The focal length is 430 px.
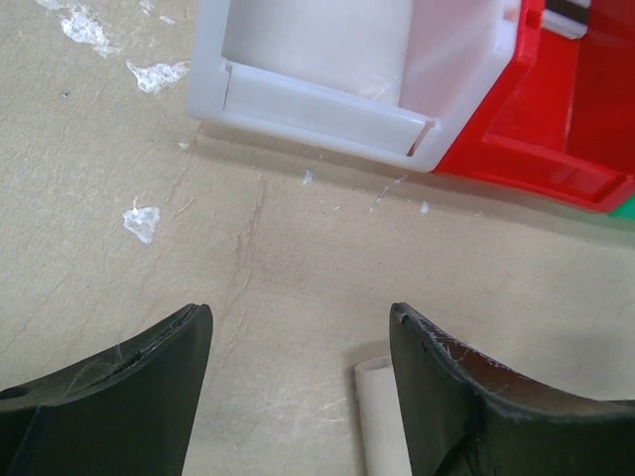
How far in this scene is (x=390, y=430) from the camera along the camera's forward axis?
23.6 centimetres

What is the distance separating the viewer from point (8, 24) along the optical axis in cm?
18.5

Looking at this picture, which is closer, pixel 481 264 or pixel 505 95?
pixel 505 95

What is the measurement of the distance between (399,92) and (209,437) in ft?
0.69

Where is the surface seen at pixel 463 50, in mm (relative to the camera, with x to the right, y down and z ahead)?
(63, -81, 183)

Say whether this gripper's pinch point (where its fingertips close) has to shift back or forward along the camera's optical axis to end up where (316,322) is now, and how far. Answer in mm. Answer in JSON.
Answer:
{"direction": "forward", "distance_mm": 79}

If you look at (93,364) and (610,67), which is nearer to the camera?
(93,364)

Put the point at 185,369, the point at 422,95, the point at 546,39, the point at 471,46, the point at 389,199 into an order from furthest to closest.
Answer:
the point at 546,39, the point at 389,199, the point at 422,95, the point at 471,46, the point at 185,369

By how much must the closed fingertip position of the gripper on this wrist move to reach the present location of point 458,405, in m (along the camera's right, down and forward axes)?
(0.032, 0.004, -0.071)

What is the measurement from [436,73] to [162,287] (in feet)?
0.54

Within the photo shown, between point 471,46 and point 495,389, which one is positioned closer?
point 495,389

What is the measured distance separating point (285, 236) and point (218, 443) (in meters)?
0.11

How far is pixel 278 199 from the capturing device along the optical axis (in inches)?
8.69

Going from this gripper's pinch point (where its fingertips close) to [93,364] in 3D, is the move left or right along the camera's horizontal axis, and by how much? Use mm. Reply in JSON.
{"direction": "left", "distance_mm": 40}

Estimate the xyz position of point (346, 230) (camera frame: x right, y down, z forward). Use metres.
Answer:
(0.016, -0.004, 0.232)

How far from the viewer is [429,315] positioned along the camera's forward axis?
247 millimetres

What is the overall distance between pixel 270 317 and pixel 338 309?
0.04 m

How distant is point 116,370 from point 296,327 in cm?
14.3

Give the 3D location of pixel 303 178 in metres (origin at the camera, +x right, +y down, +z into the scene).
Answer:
(-0.007, -0.031, 0.225)

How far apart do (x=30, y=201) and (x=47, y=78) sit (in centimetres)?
5.5

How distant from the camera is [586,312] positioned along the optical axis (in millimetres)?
283

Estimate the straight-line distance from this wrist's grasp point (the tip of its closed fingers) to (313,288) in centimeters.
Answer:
7.8

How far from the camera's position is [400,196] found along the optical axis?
0.24 meters

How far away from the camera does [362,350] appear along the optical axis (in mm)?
235

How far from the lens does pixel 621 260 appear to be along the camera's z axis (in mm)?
292

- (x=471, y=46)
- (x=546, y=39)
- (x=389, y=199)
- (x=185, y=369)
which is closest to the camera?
(x=185, y=369)

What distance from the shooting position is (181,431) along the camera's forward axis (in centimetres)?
11.5
